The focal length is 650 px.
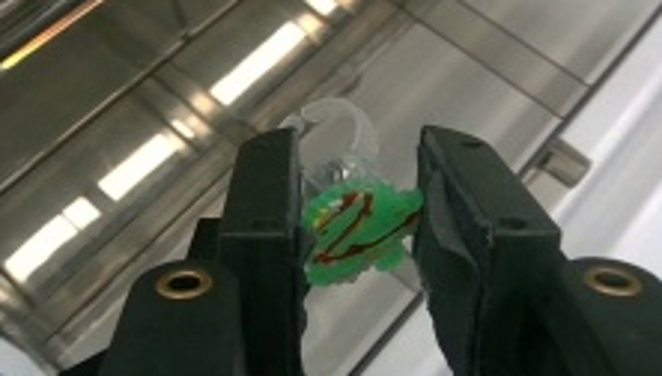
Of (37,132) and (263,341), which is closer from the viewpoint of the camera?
(263,341)

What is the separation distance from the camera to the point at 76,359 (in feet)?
0.63

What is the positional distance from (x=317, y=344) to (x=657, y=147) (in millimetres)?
136

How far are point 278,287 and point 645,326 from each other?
1.62 inches

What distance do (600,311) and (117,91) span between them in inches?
4.64

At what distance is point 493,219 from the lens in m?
0.08

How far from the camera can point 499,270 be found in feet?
0.26

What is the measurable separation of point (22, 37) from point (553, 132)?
0.523ft

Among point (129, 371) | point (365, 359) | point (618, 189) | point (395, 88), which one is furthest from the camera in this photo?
point (395, 88)

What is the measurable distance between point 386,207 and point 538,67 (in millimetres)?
176

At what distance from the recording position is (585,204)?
216 millimetres

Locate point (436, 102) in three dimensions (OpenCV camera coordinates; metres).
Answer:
(0.038, -0.031, 0.237)

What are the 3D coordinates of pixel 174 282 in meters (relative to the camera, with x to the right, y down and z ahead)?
(-0.019, 0.011, 0.076)

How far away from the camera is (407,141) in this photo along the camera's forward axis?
230 millimetres

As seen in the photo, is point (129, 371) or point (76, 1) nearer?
point (129, 371)

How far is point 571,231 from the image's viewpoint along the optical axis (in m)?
0.21

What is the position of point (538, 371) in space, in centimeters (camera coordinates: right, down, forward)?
(2.6, 2.3, 8.1)

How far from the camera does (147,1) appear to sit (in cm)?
14.1

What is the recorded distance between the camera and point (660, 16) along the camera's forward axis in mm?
254

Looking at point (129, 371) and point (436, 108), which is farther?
point (436, 108)

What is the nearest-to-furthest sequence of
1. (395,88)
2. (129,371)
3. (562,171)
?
(129,371)
(562,171)
(395,88)

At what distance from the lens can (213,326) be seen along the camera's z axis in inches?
2.68

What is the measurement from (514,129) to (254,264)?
0.562 feet
